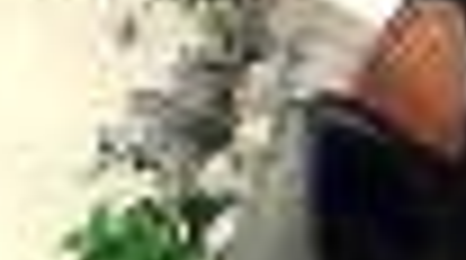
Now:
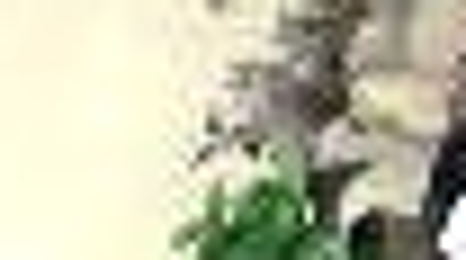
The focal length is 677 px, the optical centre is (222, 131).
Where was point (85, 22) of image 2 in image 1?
[0, 31]
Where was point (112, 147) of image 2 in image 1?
[10, 150]
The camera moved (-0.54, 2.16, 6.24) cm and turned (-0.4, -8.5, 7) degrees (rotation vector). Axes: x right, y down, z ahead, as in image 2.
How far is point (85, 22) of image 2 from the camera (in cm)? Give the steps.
Match in image 1: (0, 31)
Lens distortion: too large to triangulate
Depth ≈ 69.9 cm
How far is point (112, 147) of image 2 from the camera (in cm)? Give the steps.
Match in image 1: (10, 150)
Lens distortion: too large to triangulate
Depth ≈ 74.6 cm
